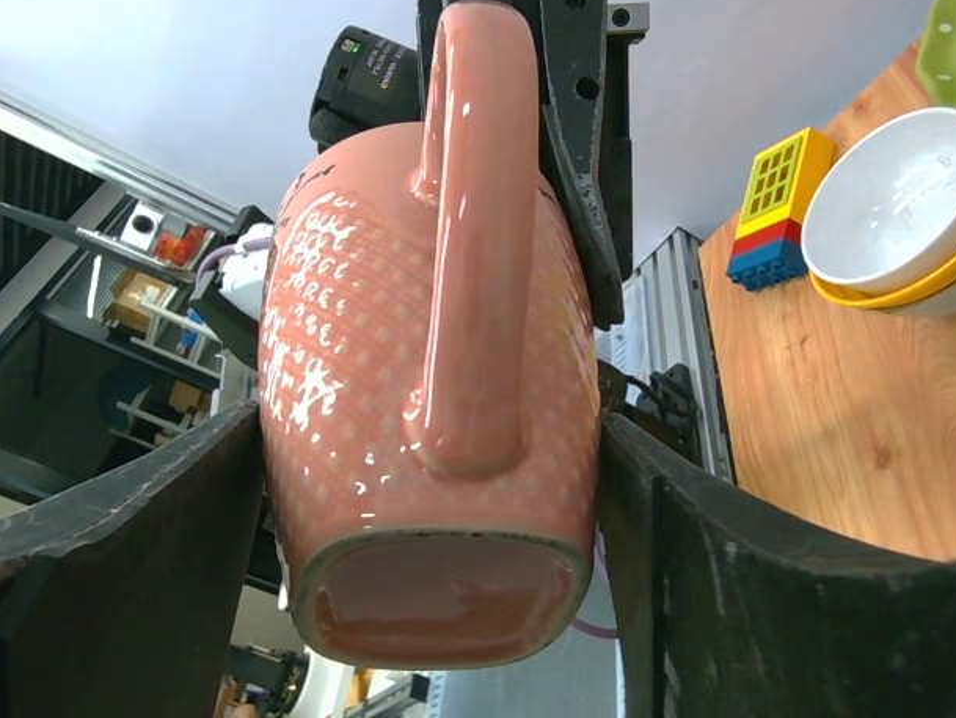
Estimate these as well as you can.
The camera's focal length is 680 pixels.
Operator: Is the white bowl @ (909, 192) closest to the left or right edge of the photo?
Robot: right
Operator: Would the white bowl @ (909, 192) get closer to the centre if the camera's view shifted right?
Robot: yes
